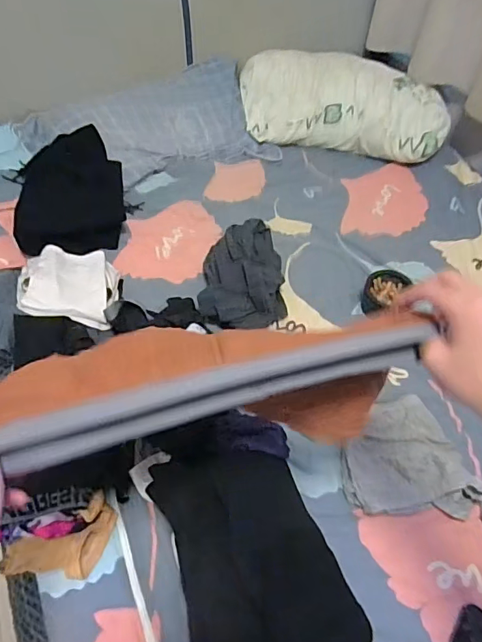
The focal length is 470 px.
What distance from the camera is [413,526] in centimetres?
70.8

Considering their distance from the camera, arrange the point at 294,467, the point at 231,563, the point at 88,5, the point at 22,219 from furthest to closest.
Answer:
the point at 88,5
the point at 22,219
the point at 294,467
the point at 231,563

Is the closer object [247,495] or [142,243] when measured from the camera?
[247,495]

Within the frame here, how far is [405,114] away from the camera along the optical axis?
123.6 centimetres

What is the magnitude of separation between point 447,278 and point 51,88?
114.4 cm

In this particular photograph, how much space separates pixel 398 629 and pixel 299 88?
3.960ft

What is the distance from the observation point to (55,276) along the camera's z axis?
33.68 inches

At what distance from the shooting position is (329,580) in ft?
1.887

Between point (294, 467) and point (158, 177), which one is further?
point (158, 177)

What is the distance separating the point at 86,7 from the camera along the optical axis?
1.130m

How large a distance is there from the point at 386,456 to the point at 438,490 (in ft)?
0.289

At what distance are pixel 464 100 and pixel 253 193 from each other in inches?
26.19

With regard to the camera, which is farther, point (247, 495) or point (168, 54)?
point (168, 54)

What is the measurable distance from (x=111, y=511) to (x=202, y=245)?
22.85 inches

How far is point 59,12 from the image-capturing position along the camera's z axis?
111.1 centimetres

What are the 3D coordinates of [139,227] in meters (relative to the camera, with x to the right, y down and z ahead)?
(-0.226, -0.207, 1.050)

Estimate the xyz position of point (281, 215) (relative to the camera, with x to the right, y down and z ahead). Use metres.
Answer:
(0.097, -0.254, 1.144)

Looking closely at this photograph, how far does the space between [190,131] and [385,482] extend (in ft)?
3.211

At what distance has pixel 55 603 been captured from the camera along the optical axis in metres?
0.621

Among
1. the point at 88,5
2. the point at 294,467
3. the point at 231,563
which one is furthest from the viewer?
the point at 88,5

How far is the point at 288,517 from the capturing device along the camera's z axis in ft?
2.006

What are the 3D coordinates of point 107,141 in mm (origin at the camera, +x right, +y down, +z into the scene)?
(-313, -422, 1113)

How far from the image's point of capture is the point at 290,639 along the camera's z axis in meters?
0.529
